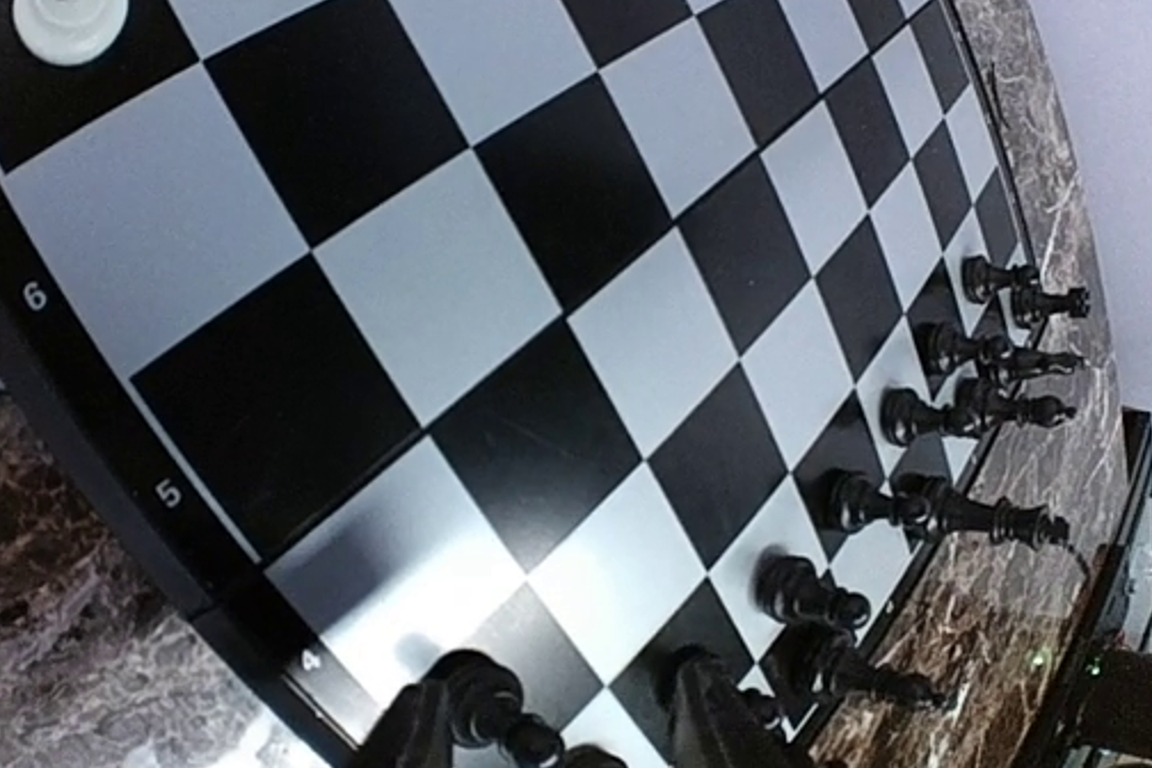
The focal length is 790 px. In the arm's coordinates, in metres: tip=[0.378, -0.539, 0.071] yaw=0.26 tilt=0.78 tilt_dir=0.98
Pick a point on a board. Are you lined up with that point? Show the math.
Board: at (456, 289)
Spot straight below the gripper: (446, 644)
Offset right in the picture ≈ 0.003 m
Offset up in the picture ≈ 0.057 m
Picture right, in the arm's axes = (cos(yaw), sin(yaw)) = (cos(0.26), sin(0.26)) = (0.966, 0.257)
Picture up, in the arm's axes = (-sin(yaw), cos(yaw)) = (-0.257, 0.966)
Move = offset right × picture right + offset up × picture up = 0.003 × (0.966, 0.257) + 0.057 × (-0.257, 0.966) = (-0.012, 0.056) m
Goal = tip + move = (0.378, -0.539) + (-0.012, 0.056) = (0.366, -0.483) m
Length of the move = √((-0.012)² + 0.056²) = 0.057 m
Lined up (within 0.02 m)? 0.057 ≥ 0.02, so no
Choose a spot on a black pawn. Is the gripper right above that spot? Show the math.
Black pawn: at (789, 593)
Spot straight below the gripper: (446, 644)
Offset right in the picture ≈ 0.078 m
Offset up in the picture ≈ -0.006 m, after correcting for the viewing angle (in raw pixels, the point is above the landing spot)
Picture right, in the arm's axes = (cos(yaw), sin(yaw)) = (cos(0.26), sin(0.26)) = (0.966, 0.257)
Picture up, in the arm's axes = (-sin(yaw), cos(yaw)) = (-0.257, 0.966)
Move = offset right × picture right + offset up × picture up = 0.078 × (0.966, 0.257) + (-0.006) × (-0.257, 0.966) = (0.077, 0.014) m
Goal = tip + move = (0.378, -0.539) + (0.077, 0.014) = (0.455, -0.525) m
Length of the move = √(0.077² + 0.014²) = 0.078 m
Lined up (within 0.02 m)? 0.078 ≥ 0.02, so no
